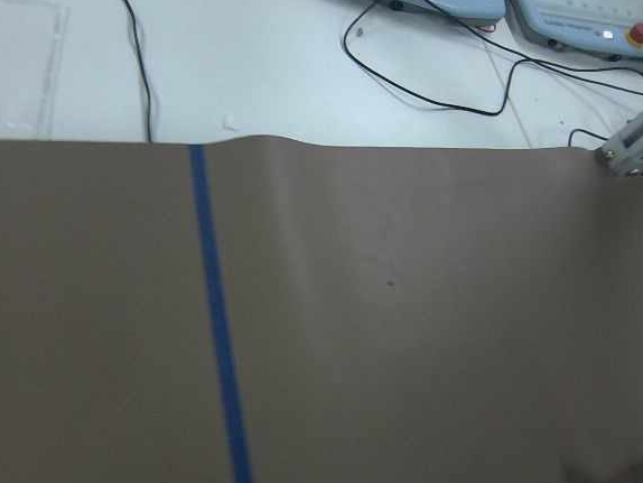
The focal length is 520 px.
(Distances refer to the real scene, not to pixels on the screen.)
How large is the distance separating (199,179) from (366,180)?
0.128 m

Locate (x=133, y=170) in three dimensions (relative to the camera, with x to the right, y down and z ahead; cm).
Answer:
(-13.4, -5.0, 37.2)

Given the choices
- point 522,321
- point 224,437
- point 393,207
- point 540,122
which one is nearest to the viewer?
point 224,437

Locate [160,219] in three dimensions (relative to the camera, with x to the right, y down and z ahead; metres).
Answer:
(-0.110, -0.015, 0.358)

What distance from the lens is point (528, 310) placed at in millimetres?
380

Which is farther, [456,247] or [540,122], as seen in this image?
[540,122]

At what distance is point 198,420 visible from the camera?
302mm

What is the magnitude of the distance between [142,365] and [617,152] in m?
0.444

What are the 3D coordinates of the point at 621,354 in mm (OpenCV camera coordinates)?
(217, 82, 376)

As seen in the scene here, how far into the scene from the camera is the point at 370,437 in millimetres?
315

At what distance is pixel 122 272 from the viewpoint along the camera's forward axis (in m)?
0.334

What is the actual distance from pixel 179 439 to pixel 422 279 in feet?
0.631

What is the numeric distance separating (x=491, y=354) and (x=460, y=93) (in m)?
0.382

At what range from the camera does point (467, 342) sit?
35.8cm

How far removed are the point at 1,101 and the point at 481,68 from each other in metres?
0.536

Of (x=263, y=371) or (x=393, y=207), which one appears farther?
(x=393, y=207)

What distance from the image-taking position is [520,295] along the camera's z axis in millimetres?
385

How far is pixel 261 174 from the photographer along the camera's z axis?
0.392 meters

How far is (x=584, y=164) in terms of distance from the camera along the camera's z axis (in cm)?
46.6

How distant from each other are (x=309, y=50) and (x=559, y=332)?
39.1 centimetres

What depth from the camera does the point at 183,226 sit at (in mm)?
359

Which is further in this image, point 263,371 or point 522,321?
point 522,321

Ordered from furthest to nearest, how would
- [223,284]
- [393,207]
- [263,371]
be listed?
1. [393,207]
2. [223,284]
3. [263,371]
